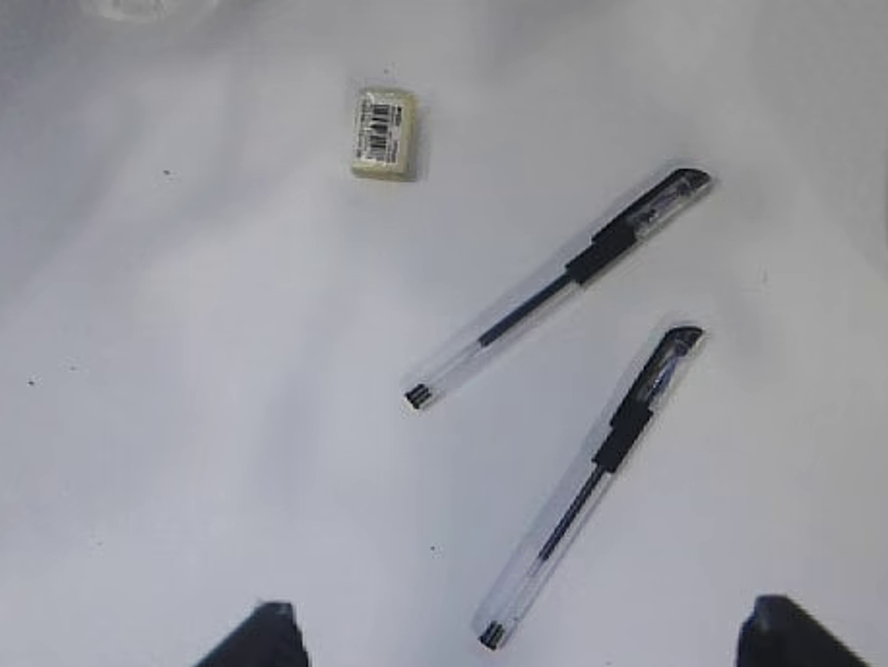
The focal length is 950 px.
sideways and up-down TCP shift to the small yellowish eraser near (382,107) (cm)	left 4.8, up 3.2
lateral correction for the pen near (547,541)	right
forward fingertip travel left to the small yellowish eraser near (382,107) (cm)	30.2
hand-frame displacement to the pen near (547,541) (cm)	right 1.5, down 12.4, forward 22.4
